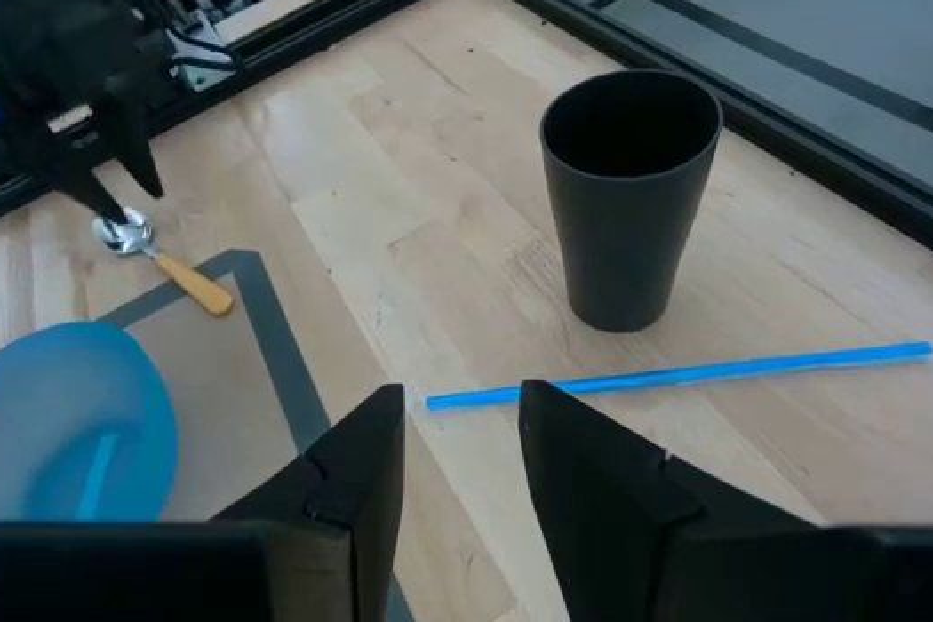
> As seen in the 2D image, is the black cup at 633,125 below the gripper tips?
no
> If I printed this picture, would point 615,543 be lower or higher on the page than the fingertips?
lower
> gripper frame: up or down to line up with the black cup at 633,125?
up
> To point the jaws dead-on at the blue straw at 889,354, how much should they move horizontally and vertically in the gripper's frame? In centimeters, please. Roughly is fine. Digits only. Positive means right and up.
(23, -7)
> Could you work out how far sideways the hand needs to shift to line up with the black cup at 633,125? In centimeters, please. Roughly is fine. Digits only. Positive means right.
11
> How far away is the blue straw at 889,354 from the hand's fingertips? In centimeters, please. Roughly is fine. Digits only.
30
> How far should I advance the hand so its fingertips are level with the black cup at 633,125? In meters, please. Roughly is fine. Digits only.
0.21
